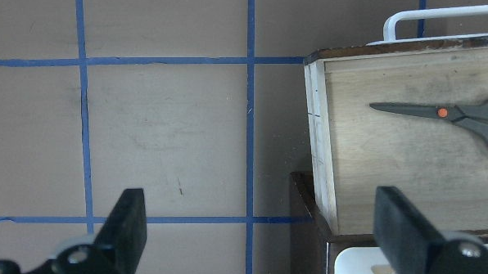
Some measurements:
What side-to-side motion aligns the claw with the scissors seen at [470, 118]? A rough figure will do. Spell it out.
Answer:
twenty-five centimetres right
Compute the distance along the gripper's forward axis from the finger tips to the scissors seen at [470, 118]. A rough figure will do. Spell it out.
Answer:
twenty-seven centimetres
